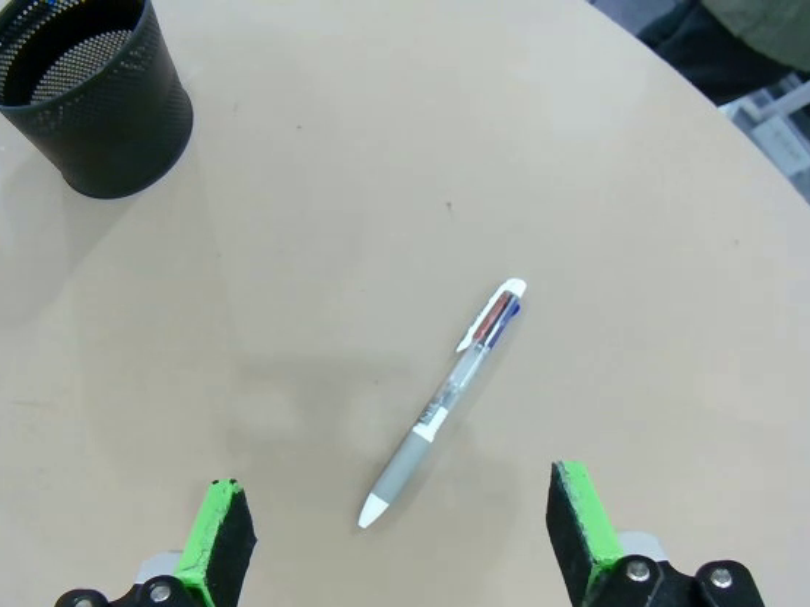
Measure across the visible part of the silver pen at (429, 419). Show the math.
Physical size: about 14.2 cm
Edge pixels: (359, 527), (520, 280)
Apparent size = sqrt((520 - 359)^2 + (527 - 280)^2) = 295 px
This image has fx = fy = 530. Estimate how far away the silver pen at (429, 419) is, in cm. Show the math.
Distance from the camera = focal length * physical size / apparent size = 530 * 14.2 / 295 = 25.5 cm
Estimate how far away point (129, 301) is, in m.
0.235
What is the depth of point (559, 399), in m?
0.260
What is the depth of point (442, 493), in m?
0.247
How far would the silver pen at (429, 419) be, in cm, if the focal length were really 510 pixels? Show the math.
Distance from the camera = focal length * physical size / apparent size = 510 * 14.2 / 295 = 24.5 cm
